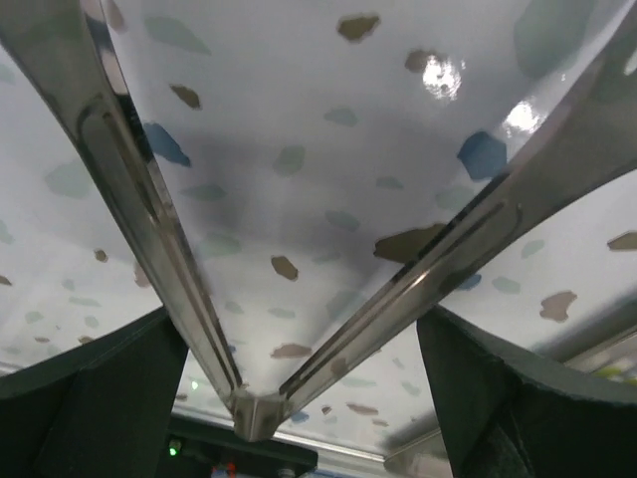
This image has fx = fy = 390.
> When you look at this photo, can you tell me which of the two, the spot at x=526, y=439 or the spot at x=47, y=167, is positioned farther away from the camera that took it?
spot at x=47, y=167
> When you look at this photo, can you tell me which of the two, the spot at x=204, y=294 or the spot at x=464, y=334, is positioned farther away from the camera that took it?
spot at x=204, y=294
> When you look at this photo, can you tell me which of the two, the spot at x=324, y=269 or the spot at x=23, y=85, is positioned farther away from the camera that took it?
spot at x=324, y=269
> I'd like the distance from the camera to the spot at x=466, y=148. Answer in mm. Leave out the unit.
100
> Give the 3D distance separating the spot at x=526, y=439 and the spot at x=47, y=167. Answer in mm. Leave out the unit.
144
